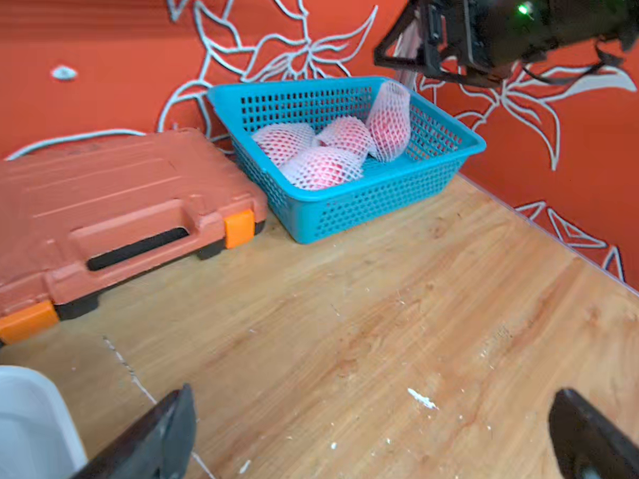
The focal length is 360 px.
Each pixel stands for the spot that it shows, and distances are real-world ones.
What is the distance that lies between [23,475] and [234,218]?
0.234 meters

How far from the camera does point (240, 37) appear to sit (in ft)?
1.647

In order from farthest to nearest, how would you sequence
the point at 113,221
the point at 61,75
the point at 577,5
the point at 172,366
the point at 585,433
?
the point at 61,75 > the point at 113,221 > the point at 172,366 > the point at 577,5 > the point at 585,433

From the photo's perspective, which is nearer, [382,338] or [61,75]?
[382,338]

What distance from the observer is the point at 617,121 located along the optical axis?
1.559 feet

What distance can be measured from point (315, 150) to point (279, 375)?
0.263 m

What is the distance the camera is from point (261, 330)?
0.376m

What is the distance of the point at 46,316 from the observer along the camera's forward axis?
33.5cm

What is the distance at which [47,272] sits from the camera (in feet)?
1.074

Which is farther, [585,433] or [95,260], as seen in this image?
[95,260]

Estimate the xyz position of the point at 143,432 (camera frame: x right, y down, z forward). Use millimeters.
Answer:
(-37, 38, 87)

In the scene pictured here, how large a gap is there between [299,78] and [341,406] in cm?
48.1

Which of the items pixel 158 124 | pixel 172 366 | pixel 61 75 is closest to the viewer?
pixel 172 366

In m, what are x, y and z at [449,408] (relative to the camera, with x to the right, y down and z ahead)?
(0.124, 0.147, 0.335)

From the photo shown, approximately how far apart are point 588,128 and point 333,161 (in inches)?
16.76

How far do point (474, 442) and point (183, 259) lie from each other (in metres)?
0.341

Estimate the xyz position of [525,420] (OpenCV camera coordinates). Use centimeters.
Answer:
(19.8, 16.2, 33.1)

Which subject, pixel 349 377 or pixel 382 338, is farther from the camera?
pixel 382 338

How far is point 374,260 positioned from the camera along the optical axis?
0.458m

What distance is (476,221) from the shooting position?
1.774 ft

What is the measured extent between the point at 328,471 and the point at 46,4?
477mm

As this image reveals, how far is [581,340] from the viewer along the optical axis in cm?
40.1

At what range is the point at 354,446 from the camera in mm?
308
